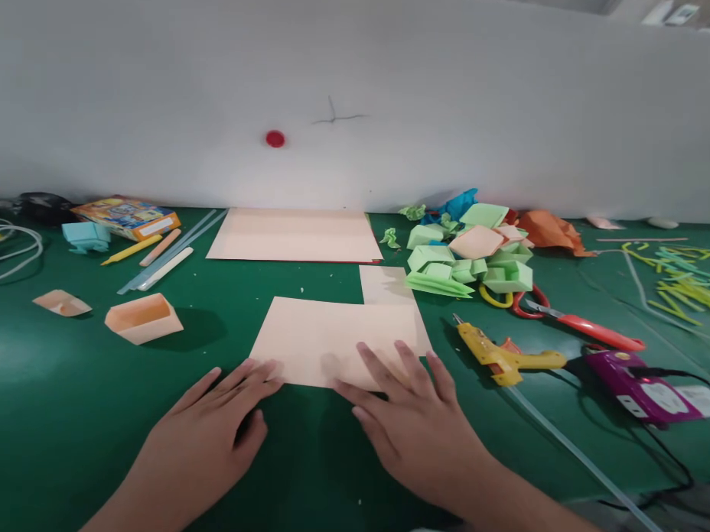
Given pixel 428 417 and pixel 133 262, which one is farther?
pixel 133 262

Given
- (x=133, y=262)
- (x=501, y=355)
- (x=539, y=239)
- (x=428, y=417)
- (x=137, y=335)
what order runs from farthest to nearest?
(x=539, y=239) > (x=133, y=262) > (x=501, y=355) > (x=137, y=335) > (x=428, y=417)

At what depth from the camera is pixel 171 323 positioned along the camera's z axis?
280 millimetres

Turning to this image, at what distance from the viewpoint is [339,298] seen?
15.32 inches

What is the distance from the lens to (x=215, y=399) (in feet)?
0.738

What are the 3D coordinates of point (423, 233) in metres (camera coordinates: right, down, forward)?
(0.132, -0.084, 0.494)

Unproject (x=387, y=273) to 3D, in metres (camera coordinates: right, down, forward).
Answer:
(0.059, 0.018, 0.456)

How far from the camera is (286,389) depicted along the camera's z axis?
0.888 ft

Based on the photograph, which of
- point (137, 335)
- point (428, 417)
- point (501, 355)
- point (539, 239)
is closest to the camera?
point (428, 417)

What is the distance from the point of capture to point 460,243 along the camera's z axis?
1.460 ft

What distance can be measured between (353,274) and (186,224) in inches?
14.46

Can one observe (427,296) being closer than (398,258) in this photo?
Yes

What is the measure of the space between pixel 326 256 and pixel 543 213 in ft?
1.819

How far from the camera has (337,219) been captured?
22.03 inches

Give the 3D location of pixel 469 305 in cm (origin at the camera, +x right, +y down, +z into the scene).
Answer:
(18.9, 8.9, 42.6)

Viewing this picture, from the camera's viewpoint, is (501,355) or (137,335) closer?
(137,335)

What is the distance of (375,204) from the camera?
597mm

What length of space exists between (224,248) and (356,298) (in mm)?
268

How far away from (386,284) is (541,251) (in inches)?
16.50

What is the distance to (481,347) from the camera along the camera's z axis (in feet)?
1.124

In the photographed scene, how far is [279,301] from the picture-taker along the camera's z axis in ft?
1.196

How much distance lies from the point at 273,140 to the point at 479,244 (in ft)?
1.337

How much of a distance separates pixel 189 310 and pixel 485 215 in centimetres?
54.3
